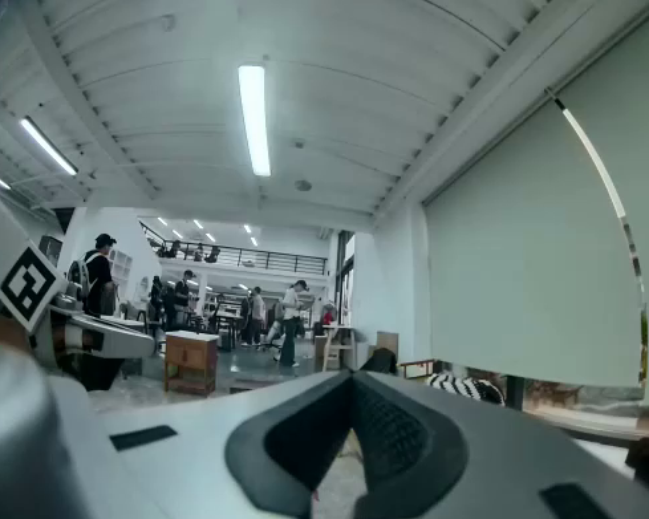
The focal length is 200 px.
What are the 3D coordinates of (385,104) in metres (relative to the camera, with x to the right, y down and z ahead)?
(0.488, -1.387, 1.485)

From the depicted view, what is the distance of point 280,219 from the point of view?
3.129 meters

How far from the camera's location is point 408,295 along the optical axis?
2.027 m

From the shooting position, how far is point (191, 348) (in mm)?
2181

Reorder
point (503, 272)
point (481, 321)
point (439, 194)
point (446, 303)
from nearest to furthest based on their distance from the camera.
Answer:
point (503, 272), point (481, 321), point (446, 303), point (439, 194)

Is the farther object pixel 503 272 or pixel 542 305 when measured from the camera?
pixel 503 272

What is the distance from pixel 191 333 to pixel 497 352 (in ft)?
11.381

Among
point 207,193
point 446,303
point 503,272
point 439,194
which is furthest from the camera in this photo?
point 207,193

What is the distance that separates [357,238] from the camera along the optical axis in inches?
171.48

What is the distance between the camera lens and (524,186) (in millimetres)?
938

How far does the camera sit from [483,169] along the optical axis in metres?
1.331

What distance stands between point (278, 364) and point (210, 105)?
3.733 m

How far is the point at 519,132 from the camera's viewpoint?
94.3 cm

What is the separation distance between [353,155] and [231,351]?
4204 mm

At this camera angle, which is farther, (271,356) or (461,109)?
(271,356)

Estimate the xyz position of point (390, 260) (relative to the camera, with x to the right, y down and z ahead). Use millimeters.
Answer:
(880, 13, 2575)

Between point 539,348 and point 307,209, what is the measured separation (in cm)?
319.4

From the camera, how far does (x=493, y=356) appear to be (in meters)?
1.043

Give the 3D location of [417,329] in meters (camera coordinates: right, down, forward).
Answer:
(0.922, 0.712, 1.807)

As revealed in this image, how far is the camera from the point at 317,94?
4.908ft

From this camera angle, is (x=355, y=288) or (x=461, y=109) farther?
(x=355, y=288)

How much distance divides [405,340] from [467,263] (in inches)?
41.39

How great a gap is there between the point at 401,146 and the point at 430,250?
118.3cm
